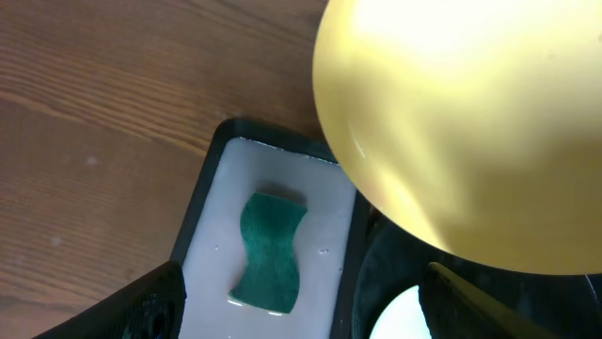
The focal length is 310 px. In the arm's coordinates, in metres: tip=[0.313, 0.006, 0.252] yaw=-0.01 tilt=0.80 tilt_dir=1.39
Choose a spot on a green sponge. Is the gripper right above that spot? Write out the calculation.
Green sponge: at (266, 290)
Spot straight below the gripper: (261, 273)
Error right in the image ≈ 0.006 m
Error up in the image ≈ -0.016 m
Image right, in the arm's axes = (cos(yaw), sin(yaw)) = (cos(-0.01), sin(-0.01)) = (1.000, -0.010)
Image up, in the arm's axes = (-sin(yaw), cos(yaw)) = (0.010, 1.000)
Move = error right * image right + error up * image up = 0.006 * (1.000, -0.010) + (-0.016) * (0.010, 1.000) = (0.006, -0.016) m
Target = tip + move = (0.313, 0.006) + (0.006, -0.016) = (0.319, -0.010) m
Length of the move = sqrt(0.006^2 + (-0.016)^2) = 0.017 m
Lined up (within 0.02 m)? 0.017 < 0.02, so yes
